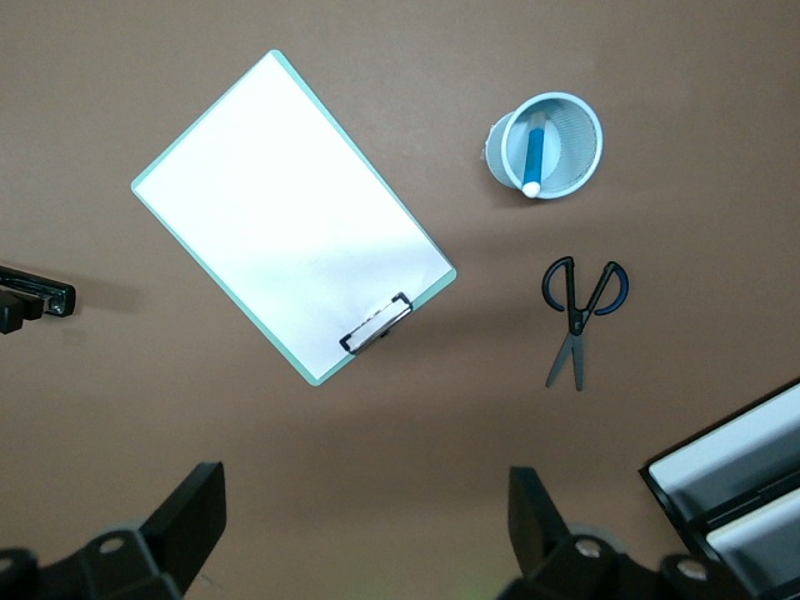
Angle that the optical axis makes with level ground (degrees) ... 76
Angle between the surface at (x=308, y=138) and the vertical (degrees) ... 90
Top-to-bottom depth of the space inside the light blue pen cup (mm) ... 92
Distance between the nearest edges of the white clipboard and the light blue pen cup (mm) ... 93
